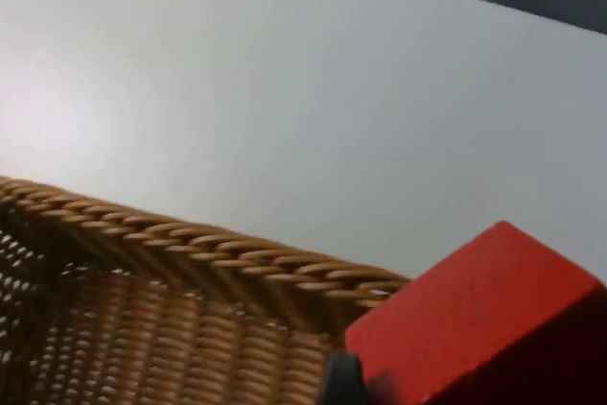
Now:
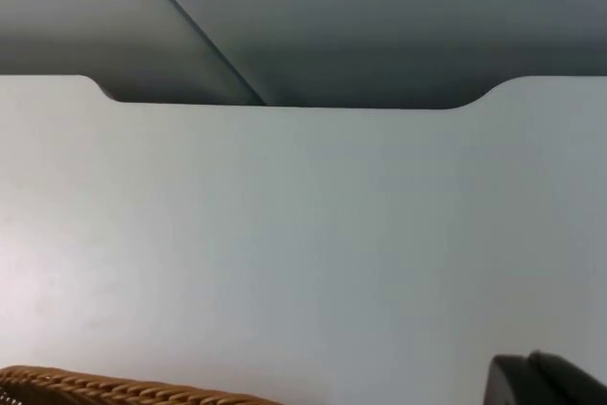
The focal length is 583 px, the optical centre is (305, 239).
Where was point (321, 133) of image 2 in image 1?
[588, 64]
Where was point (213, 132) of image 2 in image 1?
[428, 21]
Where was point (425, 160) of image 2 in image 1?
out of view
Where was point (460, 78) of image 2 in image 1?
out of view
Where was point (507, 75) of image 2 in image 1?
out of view
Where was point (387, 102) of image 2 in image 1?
out of view
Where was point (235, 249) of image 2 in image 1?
[425, 184]
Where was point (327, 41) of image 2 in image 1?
out of view
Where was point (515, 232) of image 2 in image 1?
out of view
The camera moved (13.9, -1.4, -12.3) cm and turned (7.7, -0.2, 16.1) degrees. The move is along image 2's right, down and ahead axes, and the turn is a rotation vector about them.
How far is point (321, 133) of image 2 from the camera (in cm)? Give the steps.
Match in image 1: (588, 64)
Lens distortion: small
Without the rotation = (588, 64) rotated by (-7.7, 0.2, -16.1) degrees = (533, 77)
Parallax in x = 533 - 321 = 212 px
Pixels from centre = 533 - 305 = 228 px
Depth = (focal length × move right - pixels from centre × move ahead) / parallax = (583 × 13.9 - 228 × (-12.3)) / 212 = (8103.7 - (-2804.4)) / 212 = 10908.1 / 212 = 51.5 cm
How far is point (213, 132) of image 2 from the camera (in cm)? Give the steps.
Match in image 1: (428, 21)
Lens distortion: small
Without the rotation = (428, 21) rotated by (-7.7, 0.2, -16.1) degrees = (373, 81)
Parallax in x = 373 - 213 = 160 px
Pixels from centre = 373 - 305 = 68 px
Depth = (focal length × move right - pixels from centre × move ahead) / parallax = (583 × 13.9 - 68 × (-12.3)) / 160 = (8103.7 - (-836.4)) / 160 = 8940.1 / 160 = 55.9 cm
